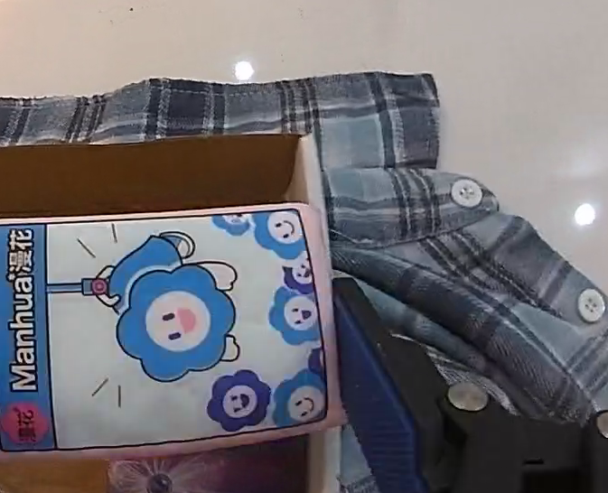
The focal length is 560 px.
How much distance separates the camera from the point at column 587, row 281?
A. 7.8in
B. 1.7in
C. 2.8in
D. 4.7in
Answer: A
What's the as-the-crow-flies distance from the plaid shirt seen at column 516, row 304 to the tissue pack seen at column 154, row 331?
A. 7.9in
B. 3.0in
C. 12.8in
D. 4.9in
Answer: D
Of the two, the desk seen at column 606, row 60 and the tissue pack seen at column 154, row 331, which is closest to the camera?
A. the tissue pack
B. the desk
Answer: A
Give me the depth of the cardboard box seen at column 19, row 169.
A. 10.2in
B. 23.2in
C. 6.8in
D. 15.4in
Answer: C
How much distance separates the camera from the point at column 4, row 336?
A. 1.5in
B. 3.6in
C. 2.3in
Answer: B
Could you estimate how far the plaid shirt seen at column 516, row 304 is from the camera?
A. 13.8in
B. 7.0in
Answer: B
Which object lies further away from the lens, the point at column 369, row 73 or the point at column 603, row 254?
A. the point at column 603, row 254
B. the point at column 369, row 73
Answer: B
How far away does the point at column 333, row 412 sit from the point where this was shot?
A. 4.3in
B. 9.2in
C. 19.8in
Answer: A
